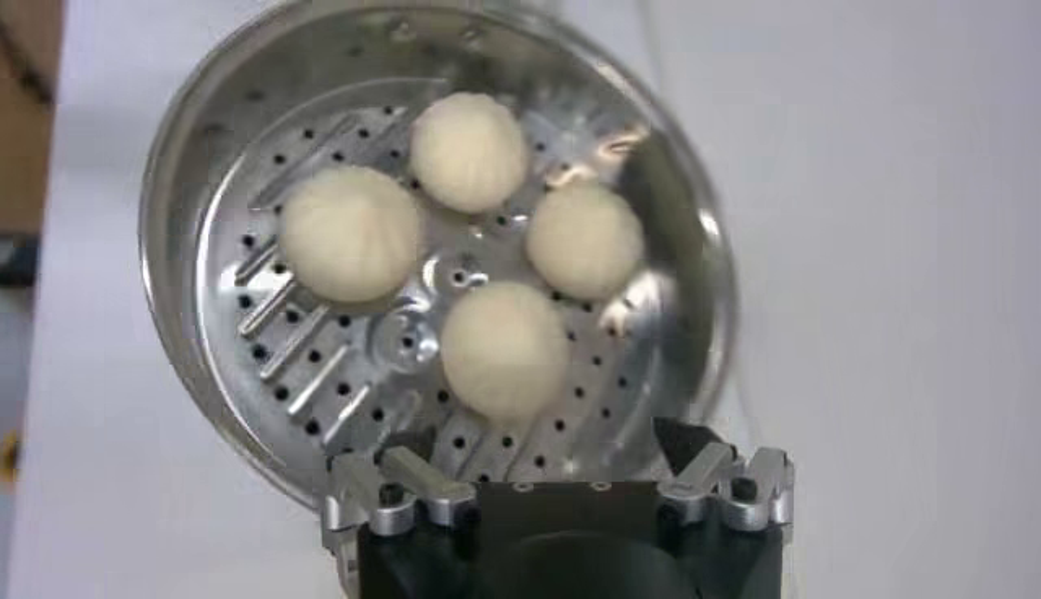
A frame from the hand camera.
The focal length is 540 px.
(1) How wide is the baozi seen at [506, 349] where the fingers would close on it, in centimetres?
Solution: 6.8 centimetres
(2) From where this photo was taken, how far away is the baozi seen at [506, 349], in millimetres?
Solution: 267 millimetres
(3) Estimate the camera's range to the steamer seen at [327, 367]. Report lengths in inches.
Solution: 11.2 inches
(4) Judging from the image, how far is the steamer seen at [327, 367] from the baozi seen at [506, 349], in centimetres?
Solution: 9.7 centimetres
